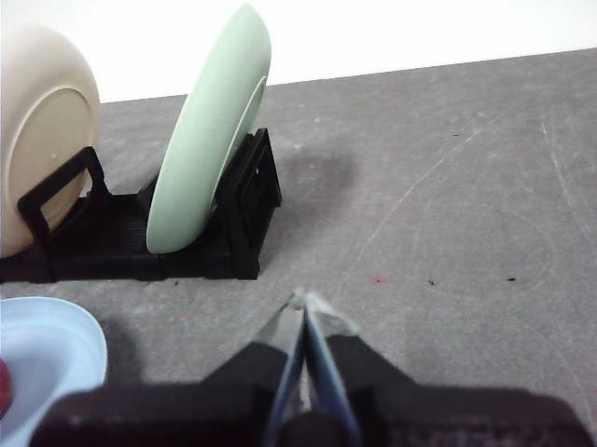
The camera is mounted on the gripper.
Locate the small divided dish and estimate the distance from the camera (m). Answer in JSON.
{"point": null, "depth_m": null}

pixel (257,149) or pixel (187,199) nearer to camera
Answer in JSON.
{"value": "pixel (187,199)"}

How far into the scene is pixel (243,70), counting from the camera in m? Roughly is fine. Answer in JSON.
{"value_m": 0.26}

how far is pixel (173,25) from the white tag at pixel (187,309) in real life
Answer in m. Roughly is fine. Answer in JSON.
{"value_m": null}

Can the camera see the apple right now? Answer in JSON.
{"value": true}

